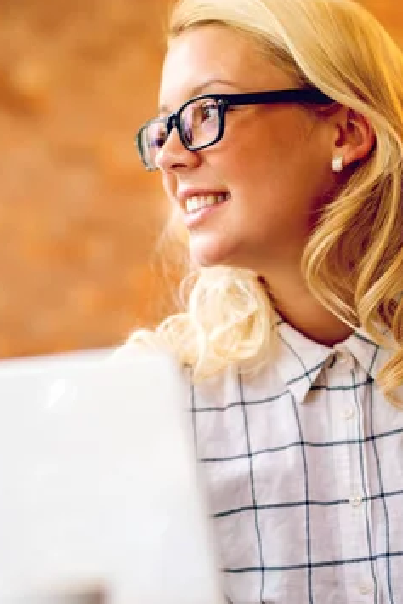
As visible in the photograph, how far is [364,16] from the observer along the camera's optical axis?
154cm

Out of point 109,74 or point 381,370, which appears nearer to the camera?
point 381,370

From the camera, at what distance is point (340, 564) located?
4.39 ft

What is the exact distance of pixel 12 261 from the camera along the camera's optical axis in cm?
294

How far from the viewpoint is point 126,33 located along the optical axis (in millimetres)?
3020

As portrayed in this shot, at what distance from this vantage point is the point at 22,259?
2.94 metres

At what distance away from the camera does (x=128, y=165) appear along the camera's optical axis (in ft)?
9.88

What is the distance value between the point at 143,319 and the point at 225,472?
65.0 inches

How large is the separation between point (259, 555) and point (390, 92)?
66 cm

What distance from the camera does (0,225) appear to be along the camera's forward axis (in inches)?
116

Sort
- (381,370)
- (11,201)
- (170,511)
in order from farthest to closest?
(11,201) → (381,370) → (170,511)

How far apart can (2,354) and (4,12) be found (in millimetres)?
925

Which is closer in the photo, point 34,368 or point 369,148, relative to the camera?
point 34,368

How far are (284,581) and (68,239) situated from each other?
1.78m

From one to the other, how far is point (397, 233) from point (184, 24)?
42cm

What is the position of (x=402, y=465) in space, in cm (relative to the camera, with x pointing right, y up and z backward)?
(25, -20, -135)

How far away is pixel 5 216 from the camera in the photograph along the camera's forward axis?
9.66 ft

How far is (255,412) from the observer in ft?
4.65

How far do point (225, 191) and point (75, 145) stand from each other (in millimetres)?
1598

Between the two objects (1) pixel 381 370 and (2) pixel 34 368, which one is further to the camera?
(1) pixel 381 370

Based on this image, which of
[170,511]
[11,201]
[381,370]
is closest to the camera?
[170,511]

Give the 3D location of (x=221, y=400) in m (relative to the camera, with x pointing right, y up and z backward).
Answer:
(0.03, -0.13, -1.44)

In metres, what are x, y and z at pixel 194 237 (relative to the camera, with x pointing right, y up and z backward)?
(-0.01, 0.09, -1.46)
